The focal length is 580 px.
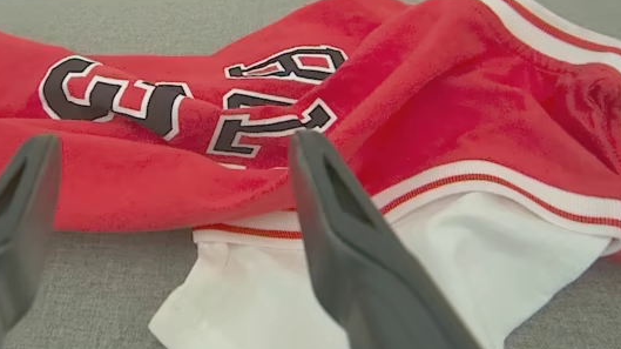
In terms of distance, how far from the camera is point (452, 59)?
0.23 meters

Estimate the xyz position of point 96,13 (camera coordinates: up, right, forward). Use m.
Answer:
(0.125, -0.165, 0.419)

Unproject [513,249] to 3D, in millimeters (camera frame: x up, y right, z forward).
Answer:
(-24, 66, 210)

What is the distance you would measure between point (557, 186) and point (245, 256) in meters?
0.11

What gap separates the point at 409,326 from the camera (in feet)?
0.25

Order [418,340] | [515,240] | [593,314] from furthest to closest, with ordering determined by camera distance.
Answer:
[593,314]
[515,240]
[418,340]

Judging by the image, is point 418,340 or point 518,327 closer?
point 418,340

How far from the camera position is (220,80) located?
0.28m

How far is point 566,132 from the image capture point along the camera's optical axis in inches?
9.11

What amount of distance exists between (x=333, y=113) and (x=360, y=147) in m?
0.03

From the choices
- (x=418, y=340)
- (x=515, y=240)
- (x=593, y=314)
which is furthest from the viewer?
(x=593, y=314)

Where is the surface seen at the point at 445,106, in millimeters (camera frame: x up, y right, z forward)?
(27, 50, 235)

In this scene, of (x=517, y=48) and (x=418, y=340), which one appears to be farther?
(x=517, y=48)

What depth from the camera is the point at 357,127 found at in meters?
0.21

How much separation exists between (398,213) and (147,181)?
0.09m

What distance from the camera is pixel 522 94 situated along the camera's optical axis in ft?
0.78

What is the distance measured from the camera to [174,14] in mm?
413

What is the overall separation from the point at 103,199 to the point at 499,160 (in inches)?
5.72

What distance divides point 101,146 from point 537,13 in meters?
0.18

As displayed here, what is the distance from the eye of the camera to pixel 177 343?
0.654 ft

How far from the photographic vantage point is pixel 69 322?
21.0 cm

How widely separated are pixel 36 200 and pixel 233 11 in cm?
35.6

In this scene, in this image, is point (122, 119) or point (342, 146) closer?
point (342, 146)
